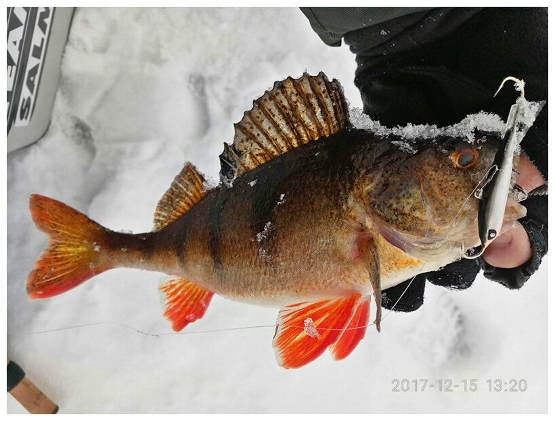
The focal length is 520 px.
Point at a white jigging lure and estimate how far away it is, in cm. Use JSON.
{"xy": [502, 172], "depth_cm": 24.0}
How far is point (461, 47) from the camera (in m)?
0.33
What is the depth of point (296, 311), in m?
0.29
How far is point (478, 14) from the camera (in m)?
0.32
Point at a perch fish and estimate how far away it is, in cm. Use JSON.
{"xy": [291, 221], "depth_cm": 28.2}
